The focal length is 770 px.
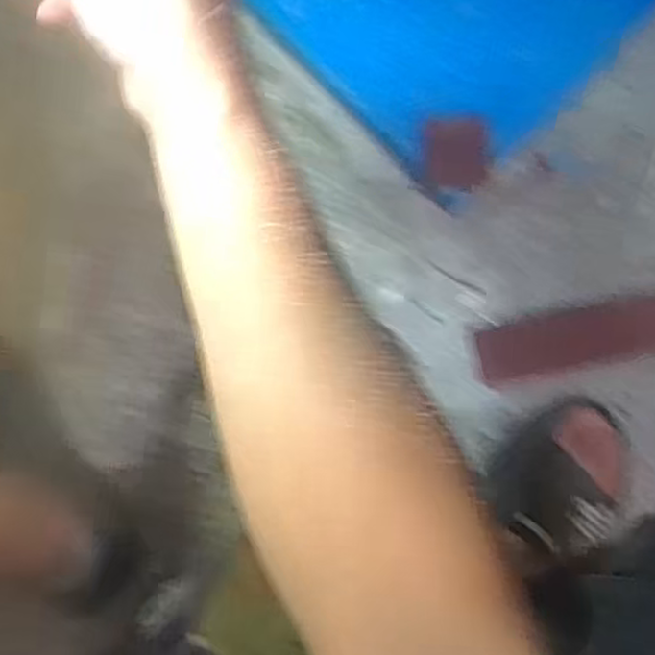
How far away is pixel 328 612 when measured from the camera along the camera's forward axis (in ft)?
0.92

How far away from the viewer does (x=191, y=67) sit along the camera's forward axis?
29.3 cm

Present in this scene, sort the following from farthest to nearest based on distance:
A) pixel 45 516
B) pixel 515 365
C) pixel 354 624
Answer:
pixel 515 365
pixel 45 516
pixel 354 624

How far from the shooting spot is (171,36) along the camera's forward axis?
29.3 centimetres

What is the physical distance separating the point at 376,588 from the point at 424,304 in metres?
0.49

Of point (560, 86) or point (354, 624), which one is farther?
point (560, 86)

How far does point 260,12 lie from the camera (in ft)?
2.30

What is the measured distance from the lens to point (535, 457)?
72.7 centimetres

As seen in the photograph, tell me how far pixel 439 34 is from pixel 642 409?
0.40m

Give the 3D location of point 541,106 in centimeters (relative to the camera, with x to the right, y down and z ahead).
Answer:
(20.2, -20.9, 70.8)

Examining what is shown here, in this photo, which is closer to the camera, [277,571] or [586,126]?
[277,571]

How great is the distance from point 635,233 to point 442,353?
0.23 m

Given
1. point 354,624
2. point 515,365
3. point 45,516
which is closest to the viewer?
point 354,624

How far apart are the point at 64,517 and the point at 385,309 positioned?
339 mm

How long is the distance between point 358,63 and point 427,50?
0.215 feet

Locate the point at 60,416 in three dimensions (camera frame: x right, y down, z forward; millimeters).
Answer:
(-236, 78, 699)

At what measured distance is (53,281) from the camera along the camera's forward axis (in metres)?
0.71

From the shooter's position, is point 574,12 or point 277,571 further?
point 574,12

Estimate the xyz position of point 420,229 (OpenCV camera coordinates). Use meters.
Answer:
(0.090, -0.095, 0.734)

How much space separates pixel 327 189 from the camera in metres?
0.74

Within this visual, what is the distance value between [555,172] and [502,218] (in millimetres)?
67

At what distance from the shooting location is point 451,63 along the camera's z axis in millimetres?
706

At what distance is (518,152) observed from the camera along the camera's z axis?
2.355 ft
